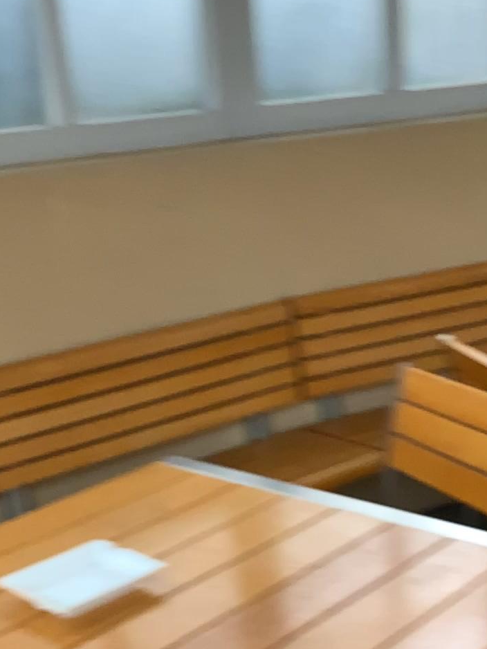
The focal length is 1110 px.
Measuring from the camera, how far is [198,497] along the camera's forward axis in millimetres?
1943

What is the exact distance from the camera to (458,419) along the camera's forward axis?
2.16 m

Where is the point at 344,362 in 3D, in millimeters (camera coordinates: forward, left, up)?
(3472, -313, -118)

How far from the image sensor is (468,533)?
5.85 ft

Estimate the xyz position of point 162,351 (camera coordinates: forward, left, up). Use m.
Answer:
(3.07, 0.22, -0.08)

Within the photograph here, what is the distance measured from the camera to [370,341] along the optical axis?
352 cm

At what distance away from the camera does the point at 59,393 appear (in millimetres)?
2882

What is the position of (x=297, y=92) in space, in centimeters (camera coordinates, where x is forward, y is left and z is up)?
(347, -16, 70)

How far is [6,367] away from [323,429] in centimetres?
97

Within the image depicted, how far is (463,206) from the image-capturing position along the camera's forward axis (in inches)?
146

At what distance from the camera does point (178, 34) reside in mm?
3262

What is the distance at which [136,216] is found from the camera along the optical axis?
3082 mm

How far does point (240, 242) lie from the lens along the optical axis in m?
3.30
